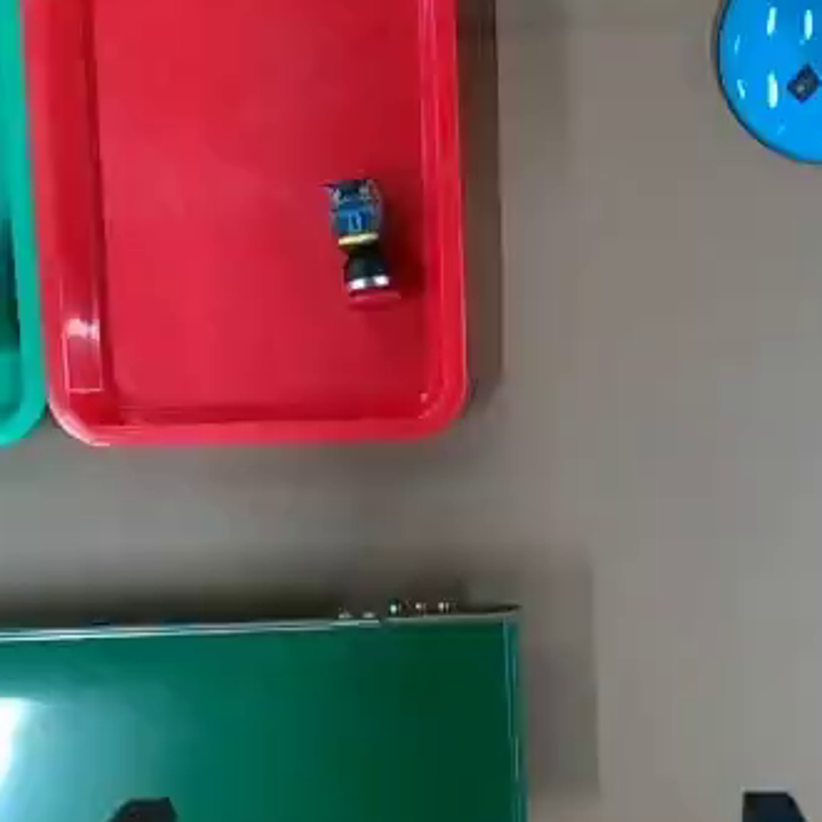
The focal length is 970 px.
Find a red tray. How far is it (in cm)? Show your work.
Location: (237, 48)
Opposite edges: (35, 173), (458, 160)
Size in pixels = √((458 - 35)² + (173 - 160)²) = 423 px
True size ≈ 26.1 cm
Distance = focal length × true size / size in pixels = 970 × 26.1 / 423 = 59.9 cm
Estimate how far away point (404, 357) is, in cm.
62.6
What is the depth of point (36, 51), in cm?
58.3
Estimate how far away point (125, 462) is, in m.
0.635
